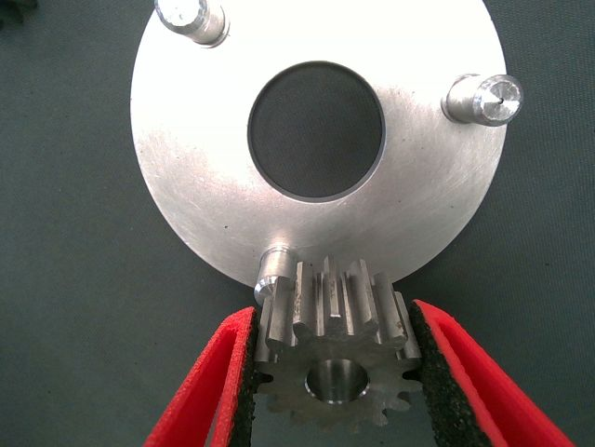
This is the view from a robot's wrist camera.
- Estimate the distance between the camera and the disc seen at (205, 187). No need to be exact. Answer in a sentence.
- The estimated depth of the disc seen at (205, 187) from the camera is 14 centimetres.
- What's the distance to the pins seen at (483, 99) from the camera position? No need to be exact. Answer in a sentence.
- The camera sees the pins seen at (483, 99) at a depth of 10 centimetres.
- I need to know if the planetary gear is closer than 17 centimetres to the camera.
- yes
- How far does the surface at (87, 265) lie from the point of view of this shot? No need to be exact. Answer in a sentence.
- Measured from the camera, the surface at (87, 265) is 16 centimetres away.
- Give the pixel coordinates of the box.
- I'd need a view that shows the box, and this one doesn't.
